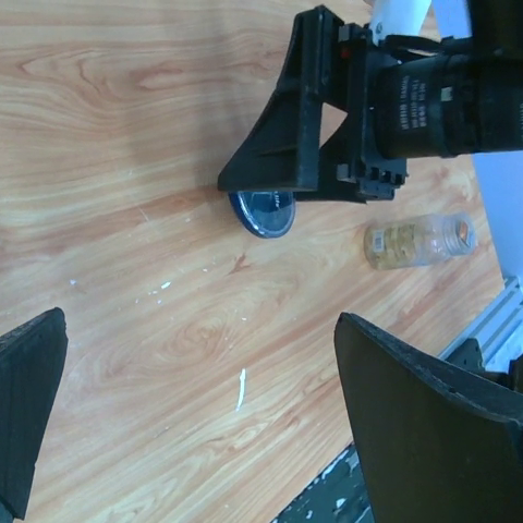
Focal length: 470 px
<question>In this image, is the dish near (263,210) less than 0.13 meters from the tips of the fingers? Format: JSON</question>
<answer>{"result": false}</answer>
